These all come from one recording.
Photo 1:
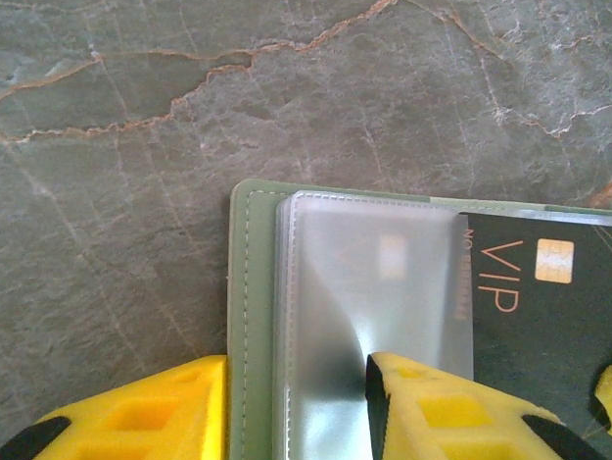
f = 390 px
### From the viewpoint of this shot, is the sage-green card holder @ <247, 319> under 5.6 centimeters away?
No

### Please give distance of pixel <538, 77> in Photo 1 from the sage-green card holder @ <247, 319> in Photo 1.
It comes to 12.9 centimeters.

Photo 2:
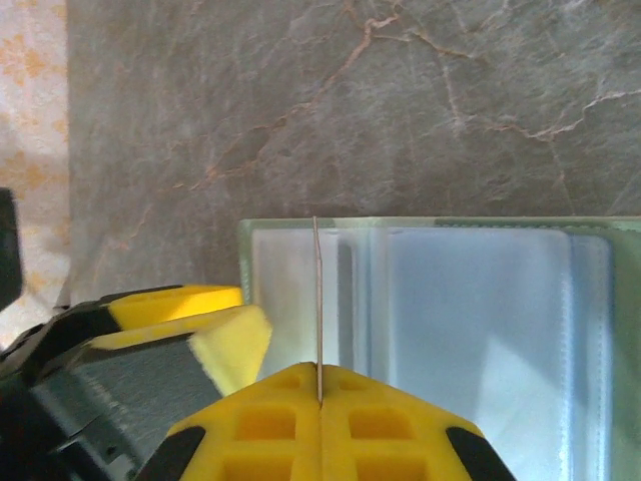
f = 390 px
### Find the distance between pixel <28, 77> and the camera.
About 48.6 centimeters.

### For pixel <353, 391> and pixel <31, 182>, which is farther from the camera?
Pixel <31, 182> lies farther out.

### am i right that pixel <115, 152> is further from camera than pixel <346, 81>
Yes

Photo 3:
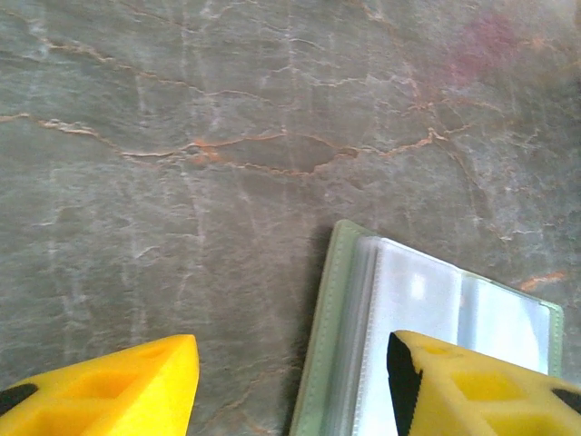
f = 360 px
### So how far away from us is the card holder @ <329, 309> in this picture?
13.6 centimeters from the camera.

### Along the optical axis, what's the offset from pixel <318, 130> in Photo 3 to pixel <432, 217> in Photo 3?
Pixel <432, 217> in Photo 3 is 2.4 centimeters farther back.

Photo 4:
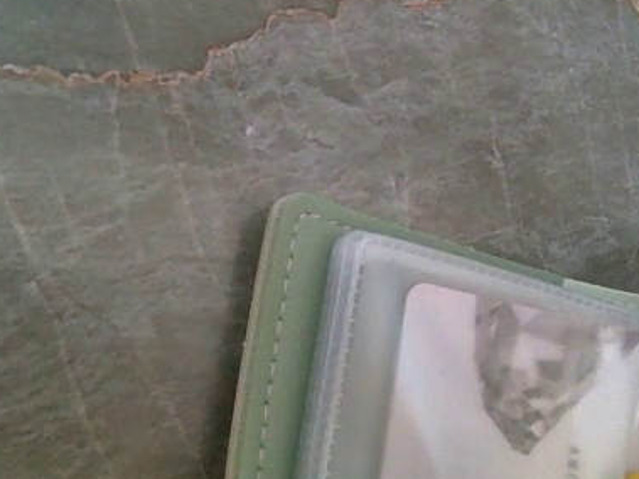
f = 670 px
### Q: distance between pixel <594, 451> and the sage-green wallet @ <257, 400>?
Around 5.5 centimeters, point to point.

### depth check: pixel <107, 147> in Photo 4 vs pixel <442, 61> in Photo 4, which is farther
The more distant is pixel <442, 61> in Photo 4.

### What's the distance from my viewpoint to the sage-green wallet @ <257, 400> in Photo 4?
Somewhere near 9.3 centimeters.

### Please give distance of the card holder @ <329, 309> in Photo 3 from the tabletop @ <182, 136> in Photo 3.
roughly 8.3 centimeters

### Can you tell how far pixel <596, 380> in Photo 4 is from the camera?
I'd say 10.4 centimeters.

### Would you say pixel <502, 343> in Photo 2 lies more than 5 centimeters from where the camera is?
Yes

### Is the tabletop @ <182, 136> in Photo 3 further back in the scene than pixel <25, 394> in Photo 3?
Yes

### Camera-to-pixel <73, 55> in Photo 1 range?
Roughly 8.7 centimeters from the viewpoint.

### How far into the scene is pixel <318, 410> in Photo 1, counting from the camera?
Estimated at 8.8 centimeters.

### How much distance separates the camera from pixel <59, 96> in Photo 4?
The camera is 9.2 centimeters from pixel <59, 96> in Photo 4.

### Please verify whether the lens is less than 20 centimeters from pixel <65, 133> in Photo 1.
Yes

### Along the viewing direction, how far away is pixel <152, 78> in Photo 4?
Looks like 9.8 centimeters.

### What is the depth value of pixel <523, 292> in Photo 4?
Depth: 10.2 centimeters.

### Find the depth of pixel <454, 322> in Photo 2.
Roughly 11.4 centimeters.

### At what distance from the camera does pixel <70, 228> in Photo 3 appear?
Maybe 10.5 centimeters.

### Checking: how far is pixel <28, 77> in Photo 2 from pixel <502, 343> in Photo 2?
61.2 centimeters or so.

